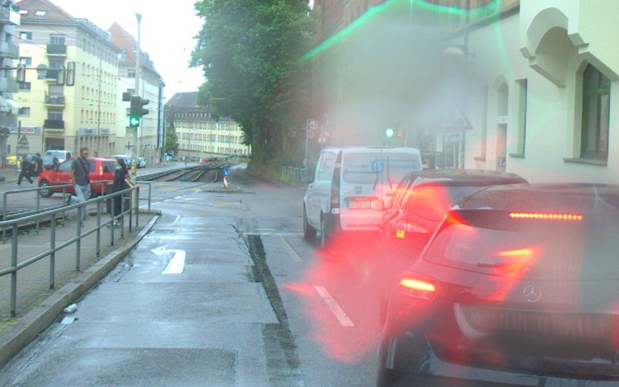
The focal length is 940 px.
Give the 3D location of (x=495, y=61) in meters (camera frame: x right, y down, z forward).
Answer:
(4.93, -3.33, 24.86)

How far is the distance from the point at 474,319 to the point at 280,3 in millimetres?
72720

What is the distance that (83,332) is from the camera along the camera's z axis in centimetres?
859

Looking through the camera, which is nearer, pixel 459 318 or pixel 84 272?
pixel 459 318

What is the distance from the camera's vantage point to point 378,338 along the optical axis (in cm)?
467

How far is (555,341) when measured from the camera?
438 centimetres

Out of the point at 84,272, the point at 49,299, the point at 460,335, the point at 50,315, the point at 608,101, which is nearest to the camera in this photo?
the point at 460,335

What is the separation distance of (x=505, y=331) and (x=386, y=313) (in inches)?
24.3

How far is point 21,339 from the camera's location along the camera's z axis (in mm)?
7516

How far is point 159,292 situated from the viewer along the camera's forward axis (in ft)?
37.3

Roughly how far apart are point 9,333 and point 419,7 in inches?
1870

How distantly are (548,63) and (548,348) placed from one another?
15677 mm

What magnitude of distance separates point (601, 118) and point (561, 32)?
5.85 ft

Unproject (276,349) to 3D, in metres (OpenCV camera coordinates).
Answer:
(-0.27, 1.24, 7.89)

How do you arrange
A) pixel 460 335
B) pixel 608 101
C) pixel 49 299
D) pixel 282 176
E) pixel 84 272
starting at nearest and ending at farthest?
pixel 460 335 → pixel 49 299 → pixel 84 272 → pixel 608 101 → pixel 282 176

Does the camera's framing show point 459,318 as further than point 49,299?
No

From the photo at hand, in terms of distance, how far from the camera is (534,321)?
4426 millimetres

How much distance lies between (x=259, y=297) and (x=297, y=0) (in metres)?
70.4

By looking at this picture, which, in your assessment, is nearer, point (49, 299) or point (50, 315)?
point (50, 315)

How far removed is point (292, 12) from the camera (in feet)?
251

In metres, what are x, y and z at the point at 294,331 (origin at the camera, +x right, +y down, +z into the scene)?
(-0.13, 1.19, 8.60)

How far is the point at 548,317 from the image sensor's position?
4421 mm

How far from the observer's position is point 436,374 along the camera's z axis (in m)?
4.52
